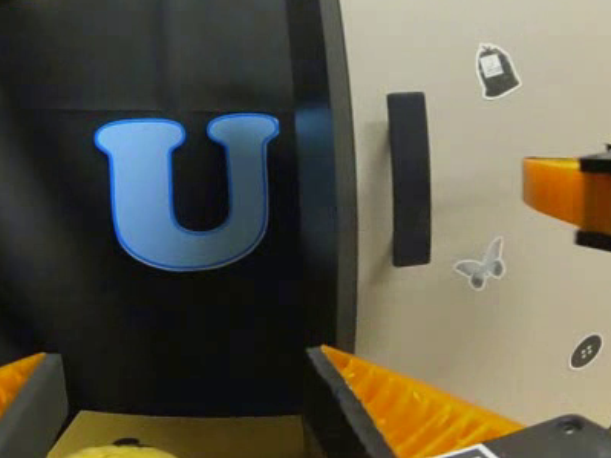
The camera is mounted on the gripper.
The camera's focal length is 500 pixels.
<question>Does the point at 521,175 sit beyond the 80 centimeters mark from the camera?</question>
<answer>no</answer>
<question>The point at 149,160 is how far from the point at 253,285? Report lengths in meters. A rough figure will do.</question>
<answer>0.31 meters</answer>
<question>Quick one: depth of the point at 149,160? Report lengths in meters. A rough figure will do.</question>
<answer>0.80 meters</answer>
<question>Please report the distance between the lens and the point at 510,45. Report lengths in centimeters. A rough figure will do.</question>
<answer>38 centimeters</answer>
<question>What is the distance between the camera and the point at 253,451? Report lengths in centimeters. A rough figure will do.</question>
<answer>78 centimeters</answer>
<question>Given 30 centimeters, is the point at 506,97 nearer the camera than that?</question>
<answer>no</answer>
